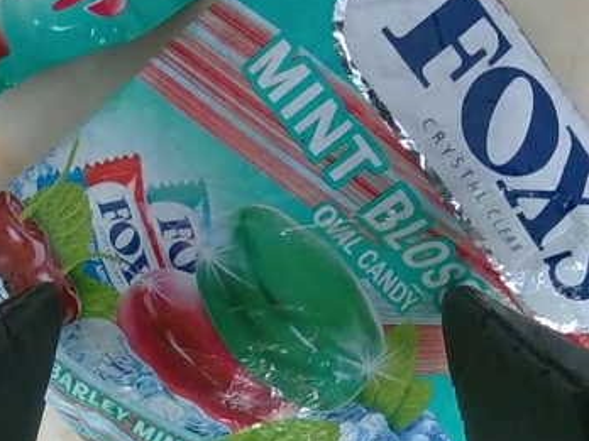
> How far away does the spot at (x=366, y=431) sit from the point where this was shot? Give it in cm.
15 cm.
> is the teal pouch @ (x=374, y=235) closer than 30 cm to the camera
Yes.
> Would you say the spot at (x=105, y=228) lies more than 31 cm from where the camera is?
No.
